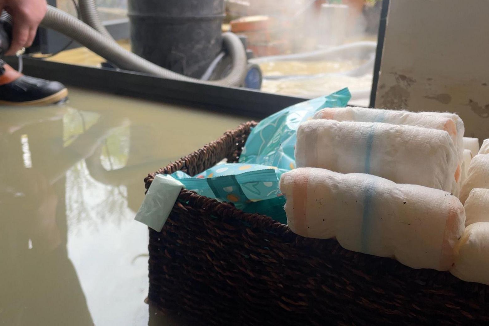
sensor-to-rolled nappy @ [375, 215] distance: 23 inches.
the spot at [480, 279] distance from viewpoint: 22 inches.
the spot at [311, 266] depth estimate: 25 inches.
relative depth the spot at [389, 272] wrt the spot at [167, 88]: -46 inches.
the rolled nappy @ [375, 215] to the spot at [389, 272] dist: 2 inches.
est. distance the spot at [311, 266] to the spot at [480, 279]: 6 inches.
